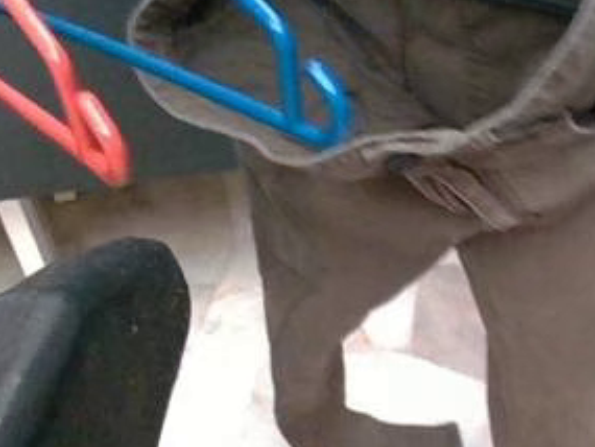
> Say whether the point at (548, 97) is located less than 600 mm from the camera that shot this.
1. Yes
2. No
1. Yes
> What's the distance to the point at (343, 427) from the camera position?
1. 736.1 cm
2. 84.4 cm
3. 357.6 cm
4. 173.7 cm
2. 84.4 cm
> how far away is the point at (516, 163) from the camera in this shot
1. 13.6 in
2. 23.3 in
1. 13.6 in
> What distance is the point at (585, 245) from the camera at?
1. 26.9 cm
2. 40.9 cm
2. 40.9 cm
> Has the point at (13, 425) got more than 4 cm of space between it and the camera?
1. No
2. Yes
2. Yes
